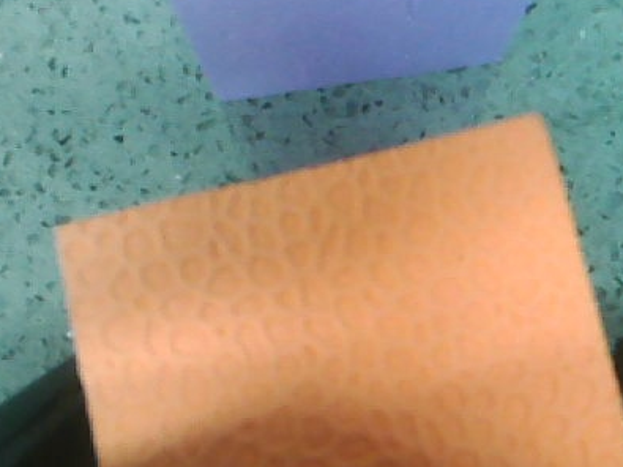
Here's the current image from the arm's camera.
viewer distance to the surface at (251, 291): 8.7 cm
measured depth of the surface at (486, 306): 8.5 cm
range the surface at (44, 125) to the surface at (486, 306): 10.7 cm
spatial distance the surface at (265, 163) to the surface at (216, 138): 1.1 cm
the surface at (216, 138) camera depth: 15.6 cm
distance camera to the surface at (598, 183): 14.9 cm
